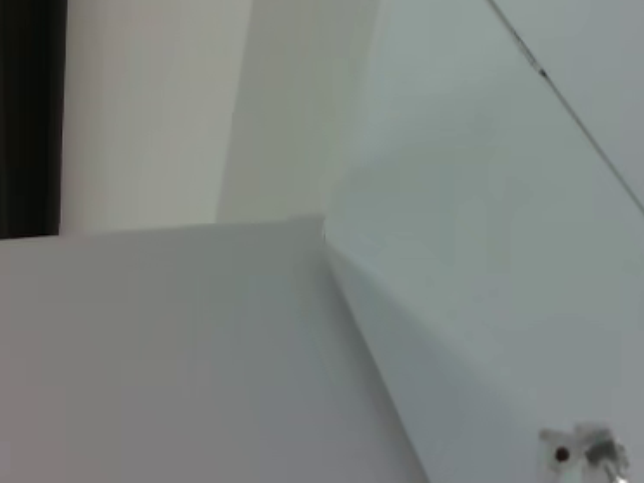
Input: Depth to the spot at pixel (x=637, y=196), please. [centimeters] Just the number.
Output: 57.0
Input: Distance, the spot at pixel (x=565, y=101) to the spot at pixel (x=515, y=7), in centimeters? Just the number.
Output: 8.0
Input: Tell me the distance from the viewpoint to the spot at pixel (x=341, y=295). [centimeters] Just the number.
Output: 104.1
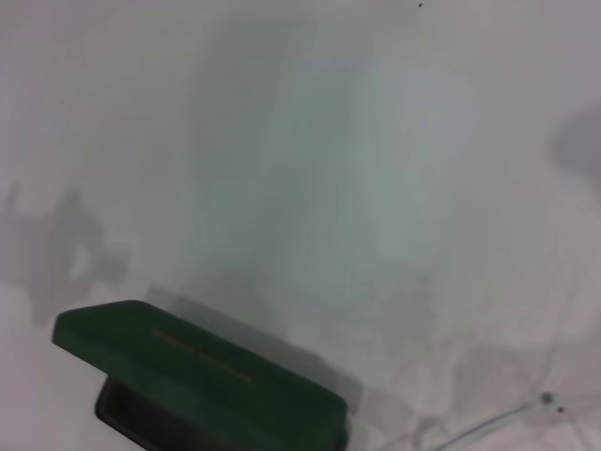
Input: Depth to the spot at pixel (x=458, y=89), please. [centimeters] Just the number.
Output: 32.2
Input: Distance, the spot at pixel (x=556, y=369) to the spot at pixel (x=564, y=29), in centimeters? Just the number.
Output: 17.7
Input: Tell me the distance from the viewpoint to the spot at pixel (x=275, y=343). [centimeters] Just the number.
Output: 33.5
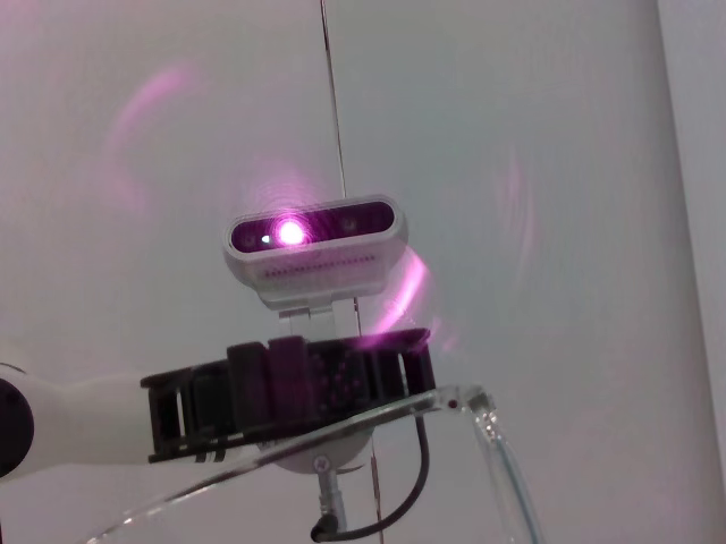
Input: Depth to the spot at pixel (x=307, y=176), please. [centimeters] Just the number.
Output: 71.7
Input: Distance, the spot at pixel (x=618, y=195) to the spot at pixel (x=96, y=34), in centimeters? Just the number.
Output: 56.5
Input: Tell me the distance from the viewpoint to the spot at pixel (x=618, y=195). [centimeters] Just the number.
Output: 72.8
